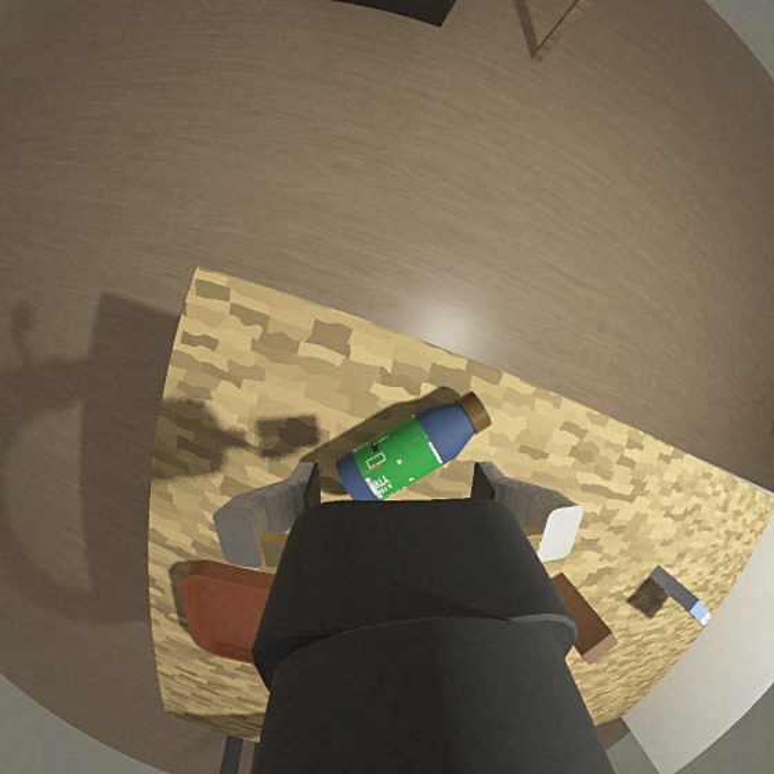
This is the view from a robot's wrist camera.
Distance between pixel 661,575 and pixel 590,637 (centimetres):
22 cm
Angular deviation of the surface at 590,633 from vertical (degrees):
0 deg
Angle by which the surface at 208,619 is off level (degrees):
0 deg
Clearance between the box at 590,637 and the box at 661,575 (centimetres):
16 cm
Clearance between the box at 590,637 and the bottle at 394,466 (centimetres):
22 cm
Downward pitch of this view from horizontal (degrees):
79 deg
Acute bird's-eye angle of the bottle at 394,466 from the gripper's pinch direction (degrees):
31 deg
